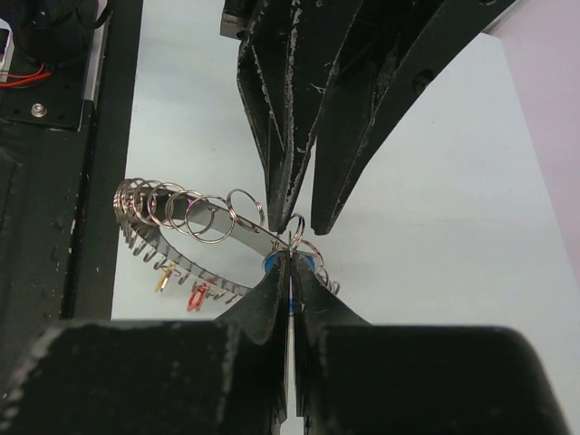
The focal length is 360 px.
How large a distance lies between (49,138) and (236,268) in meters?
0.241

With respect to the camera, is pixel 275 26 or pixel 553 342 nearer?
pixel 275 26

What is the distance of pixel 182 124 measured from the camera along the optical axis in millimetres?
434

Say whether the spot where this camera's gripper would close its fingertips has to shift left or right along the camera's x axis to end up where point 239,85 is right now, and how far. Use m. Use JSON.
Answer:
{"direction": "left", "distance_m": 0.025}

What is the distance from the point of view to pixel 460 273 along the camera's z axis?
1.693 ft

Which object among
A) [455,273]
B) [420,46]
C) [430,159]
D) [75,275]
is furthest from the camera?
[430,159]

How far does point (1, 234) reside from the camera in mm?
329

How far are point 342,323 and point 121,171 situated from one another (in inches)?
15.03

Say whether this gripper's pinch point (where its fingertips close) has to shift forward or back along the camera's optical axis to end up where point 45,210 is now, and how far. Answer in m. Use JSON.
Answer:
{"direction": "forward", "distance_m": 0.199}

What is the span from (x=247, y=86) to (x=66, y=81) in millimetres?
337

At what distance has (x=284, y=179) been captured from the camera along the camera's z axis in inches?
5.85

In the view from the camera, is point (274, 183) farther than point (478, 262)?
No

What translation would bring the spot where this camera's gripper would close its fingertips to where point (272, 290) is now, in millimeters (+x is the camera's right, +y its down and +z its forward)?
(-5, 3, -49)

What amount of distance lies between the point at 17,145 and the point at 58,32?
12.2 cm

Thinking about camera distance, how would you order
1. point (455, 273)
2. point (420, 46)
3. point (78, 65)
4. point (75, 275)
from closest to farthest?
point (420, 46)
point (75, 275)
point (78, 65)
point (455, 273)

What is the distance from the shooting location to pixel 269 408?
67 millimetres

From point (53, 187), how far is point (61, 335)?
395 millimetres

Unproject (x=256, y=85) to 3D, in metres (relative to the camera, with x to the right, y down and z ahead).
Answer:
(-0.018, -0.063, 0.167)

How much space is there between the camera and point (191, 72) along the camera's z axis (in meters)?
0.461

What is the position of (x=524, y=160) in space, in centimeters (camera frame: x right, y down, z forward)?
(42.7, -11.0, 65.1)

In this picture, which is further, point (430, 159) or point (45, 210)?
point (430, 159)

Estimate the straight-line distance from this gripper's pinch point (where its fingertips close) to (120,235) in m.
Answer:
0.286

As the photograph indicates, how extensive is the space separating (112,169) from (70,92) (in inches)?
3.88

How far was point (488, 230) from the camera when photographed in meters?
0.563

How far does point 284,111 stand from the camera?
143 mm

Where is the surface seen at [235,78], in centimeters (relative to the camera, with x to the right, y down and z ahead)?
(-8.0, -19.3, 48.2)

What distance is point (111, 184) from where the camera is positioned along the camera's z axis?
38.4 cm
